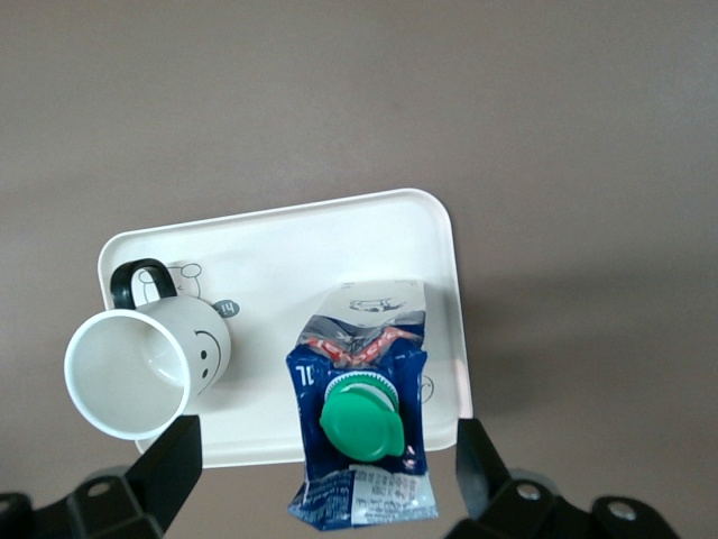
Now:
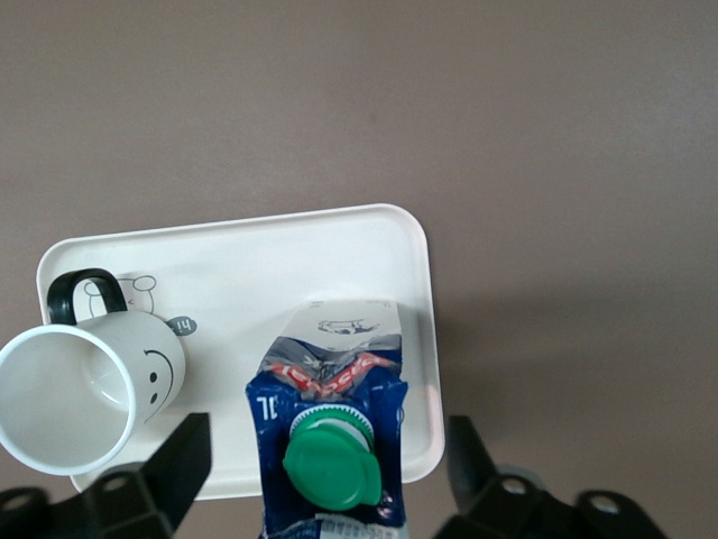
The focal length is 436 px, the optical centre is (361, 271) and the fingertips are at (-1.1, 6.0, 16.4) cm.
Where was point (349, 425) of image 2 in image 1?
[376, 389]
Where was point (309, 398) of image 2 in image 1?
[340, 366]
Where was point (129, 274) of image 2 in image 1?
[177, 263]
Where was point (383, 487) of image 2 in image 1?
[406, 442]
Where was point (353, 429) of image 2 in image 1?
[380, 392]
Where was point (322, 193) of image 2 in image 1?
[350, 181]
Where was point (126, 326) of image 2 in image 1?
[177, 309]
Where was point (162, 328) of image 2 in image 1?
[208, 311]
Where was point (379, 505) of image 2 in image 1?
[404, 457]
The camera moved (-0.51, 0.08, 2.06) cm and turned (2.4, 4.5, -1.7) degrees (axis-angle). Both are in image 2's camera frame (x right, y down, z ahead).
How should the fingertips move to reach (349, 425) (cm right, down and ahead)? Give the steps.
In image 1: (376, 389)
Lens distortion: small
With the camera's turn undone = (376, 389) rotated by (-2.4, -4.5, 1.7) degrees = (338, 409)
Shift in y = 409 - 425 = -16 px
Pixels from centre = 409 - 271 = 138 px
Depth = (focal length * move down - pixels from centre * move ahead) / shift = (436 * 0.08 - 138 * 2.06) / (-16) = (34.88 - 284.28) / (-16) = -249.4 / (-16) = 15.6 cm
Right of the camera = (x - centre x) * depth / focal length = (349 - 361) * 15.6 / 436 = -0.4 cm
Down from the camera = (y - centre y) * depth / focal length = (425 - 271) * 15.6 / 436 = 5.5 cm
Offset = (right, down, depth) - fingertips = (-0.4, 5.5, 15.6) - (-1.1, 6.0, 16.4) = (0.7, -0.5, -0.8) cm
Would the fingertips close on that exact spot? yes
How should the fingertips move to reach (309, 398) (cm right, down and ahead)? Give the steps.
In image 1: (340, 366)
Lens distortion: small
With the camera's turn undone = (340, 366) rotated by (-2.4, -4.5, 1.7) degrees = (302, 385)
Shift in y = 385 - 398 = -13 px
Pixels from centre = 385 - 271 = 114 px
Depth = (focal length * move down - pixels from centre * move ahead) / shift = (436 * 0.08 - 114 * 2.06) / (-13) = (34.88 - 234.84) / (-13) = -199.96 / (-13) = 15.4 cm
Right of the camera = (x - centre x) * depth / focal length = (309 - 361) * 15.4 / 436 = -1.8 cm
Down from the camera = (y - centre y) * depth / focal length = (398 - 271) * 15.4 / 436 = 4.5 cm
Offset = (right, down, depth) - fingertips = (-1.8, 4.5, 15.4) - (-1.1, 6.0, 16.4) = (-0.7, -1.5, -1.0) cm
Would the fingertips close on that exact spot? maybe
